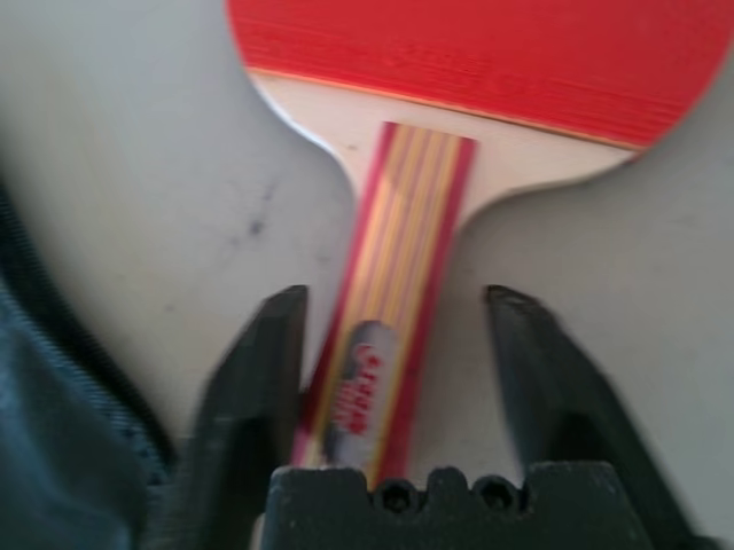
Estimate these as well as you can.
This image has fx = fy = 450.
Q1. Let me know the depth of the ping-pong paddle @ 391,342. Measure in inches. Round it. Spell it out.
A1. Four inches.

Q2. Which of the spot at 613,437 or the spot at 380,384 is the shorter distance from the camera?
A2. The spot at 613,437.

Q3. What's the camera's distance to the spot at 129,508 (inches)? Round it. Spell it out.
A3. Five inches.

Q4. What depth would a depth sensor at the camera report for the spot at 415,193 (inches)? Round it. Spell it out.
A4. Four inches.

Q5. Between the ping-pong paddle @ 391,342 and the spot at 129,508, what's the distance (inches)? Round it. Spell it out.
A5. Three inches.

